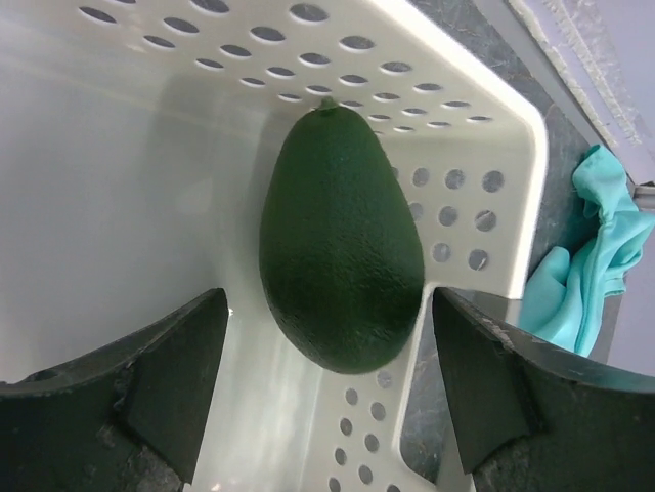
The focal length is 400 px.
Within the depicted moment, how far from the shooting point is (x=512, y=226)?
14.1 cm

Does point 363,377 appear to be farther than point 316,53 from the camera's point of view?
Yes

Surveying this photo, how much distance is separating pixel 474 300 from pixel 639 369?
663 mm

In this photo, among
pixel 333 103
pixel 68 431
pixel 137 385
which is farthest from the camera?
pixel 333 103

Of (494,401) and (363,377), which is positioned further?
(363,377)

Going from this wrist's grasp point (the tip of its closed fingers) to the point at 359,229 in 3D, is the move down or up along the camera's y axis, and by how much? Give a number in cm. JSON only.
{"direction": "up", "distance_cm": 2.4}

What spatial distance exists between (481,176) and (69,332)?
147 mm

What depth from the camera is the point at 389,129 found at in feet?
0.52

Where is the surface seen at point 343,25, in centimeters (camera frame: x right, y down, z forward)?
(0.2, -4.8, 8.7)

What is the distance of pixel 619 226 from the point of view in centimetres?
38.7

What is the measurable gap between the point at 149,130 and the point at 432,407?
251mm

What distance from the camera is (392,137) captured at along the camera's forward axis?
0.17 meters

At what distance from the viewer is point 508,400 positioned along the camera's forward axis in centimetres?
8.4

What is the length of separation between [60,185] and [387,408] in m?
0.14

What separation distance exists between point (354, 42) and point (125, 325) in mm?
110

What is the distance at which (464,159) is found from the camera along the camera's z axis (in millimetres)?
150

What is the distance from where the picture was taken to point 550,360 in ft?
0.27

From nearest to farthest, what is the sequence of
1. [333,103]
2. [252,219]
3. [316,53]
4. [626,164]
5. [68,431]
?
[68,431] < [316,53] < [333,103] < [252,219] < [626,164]

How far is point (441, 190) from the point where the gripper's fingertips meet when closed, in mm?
61

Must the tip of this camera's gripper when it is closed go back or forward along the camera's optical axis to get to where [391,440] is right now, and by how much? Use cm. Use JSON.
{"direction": "forward", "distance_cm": 1.8}

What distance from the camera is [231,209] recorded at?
0.487 feet

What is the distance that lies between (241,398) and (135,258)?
0.244 feet

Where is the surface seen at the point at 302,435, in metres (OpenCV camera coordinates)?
(-0.015, 0.092, 0.194)

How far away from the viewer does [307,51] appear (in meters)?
0.10

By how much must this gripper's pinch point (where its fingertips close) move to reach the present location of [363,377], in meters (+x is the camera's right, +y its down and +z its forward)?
(0.016, 0.040, 0.031)

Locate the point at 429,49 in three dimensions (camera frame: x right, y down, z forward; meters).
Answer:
(0.022, -0.046, 0.093)

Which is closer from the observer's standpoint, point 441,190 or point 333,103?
point 333,103
